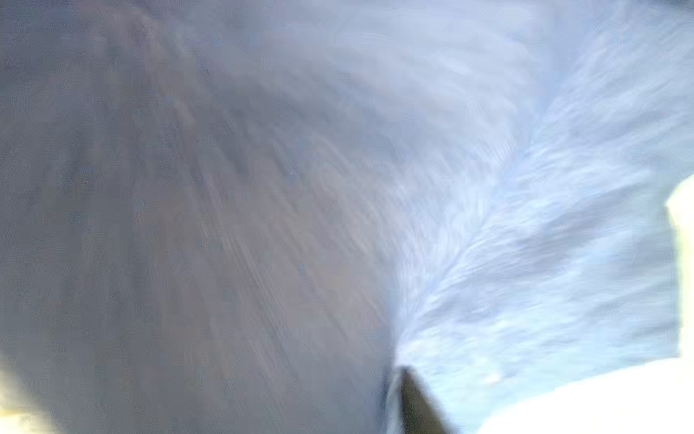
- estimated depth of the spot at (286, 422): 13 cm
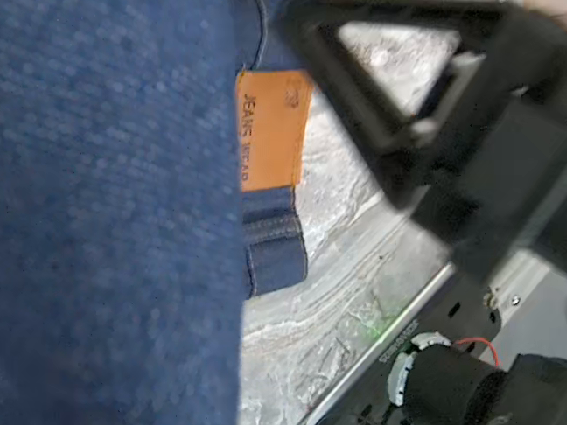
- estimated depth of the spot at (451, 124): 18 cm
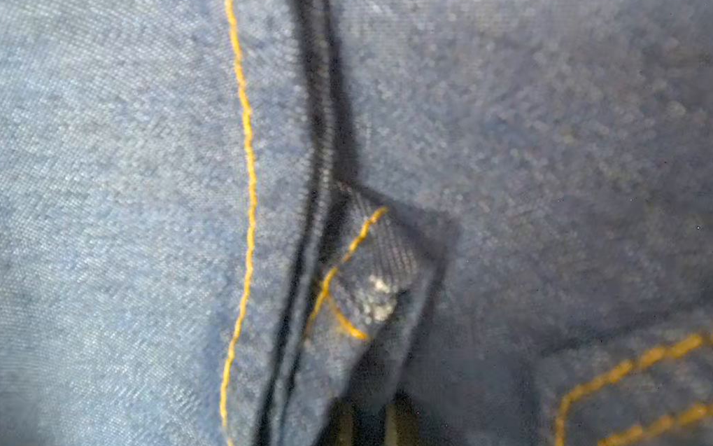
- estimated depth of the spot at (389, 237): 9 cm
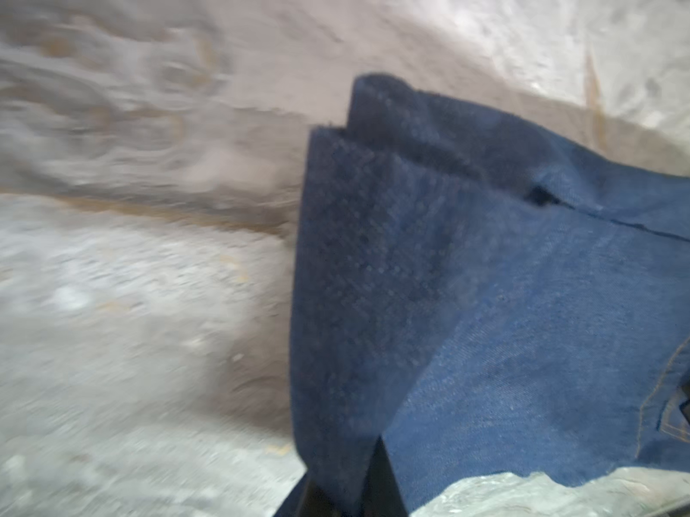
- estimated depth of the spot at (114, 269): 12 cm
